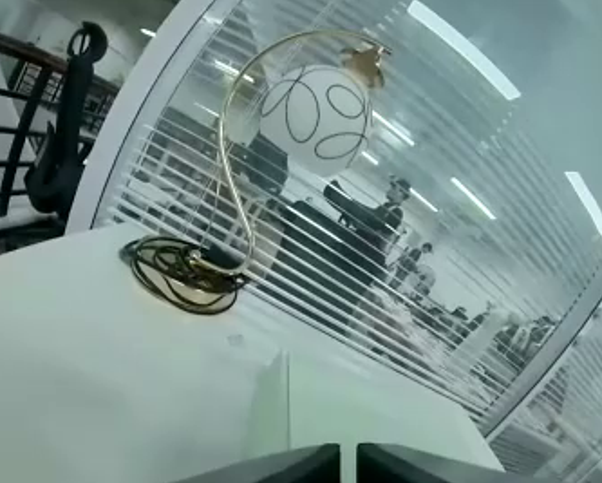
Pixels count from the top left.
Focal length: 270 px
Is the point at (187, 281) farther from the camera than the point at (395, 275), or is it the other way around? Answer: point at (395, 275)
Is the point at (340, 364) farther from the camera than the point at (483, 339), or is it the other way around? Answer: point at (483, 339)
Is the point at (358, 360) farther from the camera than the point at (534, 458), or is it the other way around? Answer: point at (534, 458)
